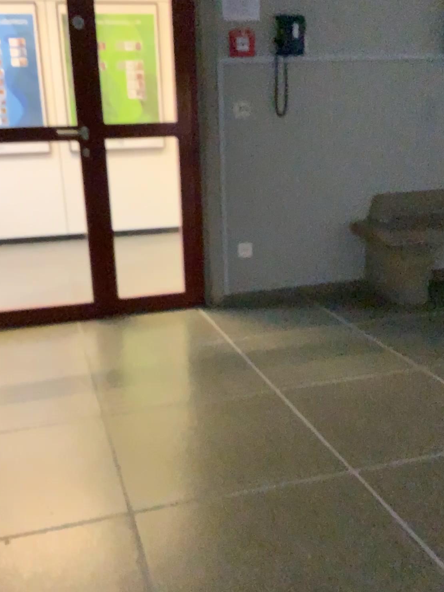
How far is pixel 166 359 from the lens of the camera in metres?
3.04

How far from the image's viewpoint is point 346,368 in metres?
2.91

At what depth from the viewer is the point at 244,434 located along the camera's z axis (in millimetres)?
2313

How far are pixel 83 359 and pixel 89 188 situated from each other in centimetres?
107

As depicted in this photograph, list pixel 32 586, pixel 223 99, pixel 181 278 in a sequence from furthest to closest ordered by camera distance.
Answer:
pixel 181 278 → pixel 223 99 → pixel 32 586

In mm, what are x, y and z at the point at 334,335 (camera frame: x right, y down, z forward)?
(584, 205, 3345)

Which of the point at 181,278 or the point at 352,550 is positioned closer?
the point at 352,550

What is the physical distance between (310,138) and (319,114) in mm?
147

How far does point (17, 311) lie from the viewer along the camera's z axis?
3.62 metres

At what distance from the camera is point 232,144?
3.77 meters

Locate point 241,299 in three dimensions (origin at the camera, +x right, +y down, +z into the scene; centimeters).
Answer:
(12, 2, 397)

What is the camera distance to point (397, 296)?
3.81 meters

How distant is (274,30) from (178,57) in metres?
0.56

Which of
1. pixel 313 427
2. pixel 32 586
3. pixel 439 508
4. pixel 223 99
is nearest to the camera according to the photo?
pixel 32 586

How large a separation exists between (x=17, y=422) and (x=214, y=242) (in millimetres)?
1807

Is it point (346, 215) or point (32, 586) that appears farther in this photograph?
point (346, 215)

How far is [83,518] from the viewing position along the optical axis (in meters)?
1.84

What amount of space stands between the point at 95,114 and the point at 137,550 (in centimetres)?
255

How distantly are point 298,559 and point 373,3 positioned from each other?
10.7 feet

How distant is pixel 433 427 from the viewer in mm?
2319

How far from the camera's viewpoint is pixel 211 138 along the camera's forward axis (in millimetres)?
3731

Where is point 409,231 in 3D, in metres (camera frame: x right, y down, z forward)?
(1.07, -0.37, 3.70)
